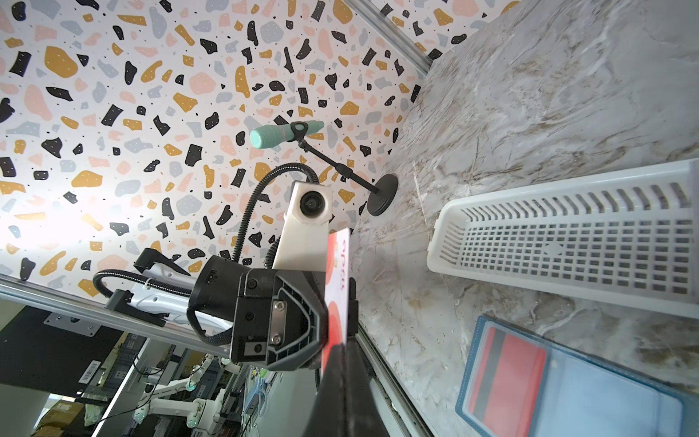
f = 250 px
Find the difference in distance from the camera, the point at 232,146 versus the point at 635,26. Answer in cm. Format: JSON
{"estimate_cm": 39.6}

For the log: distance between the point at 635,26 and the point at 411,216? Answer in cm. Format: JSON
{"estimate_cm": 36.8}

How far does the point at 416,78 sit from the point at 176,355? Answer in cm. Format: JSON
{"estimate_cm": 115.1}

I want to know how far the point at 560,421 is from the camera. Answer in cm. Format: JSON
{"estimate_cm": 19.8}

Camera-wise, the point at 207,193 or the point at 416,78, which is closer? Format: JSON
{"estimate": "point at 207,193"}

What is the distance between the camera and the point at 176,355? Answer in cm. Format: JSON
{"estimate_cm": 78.6}

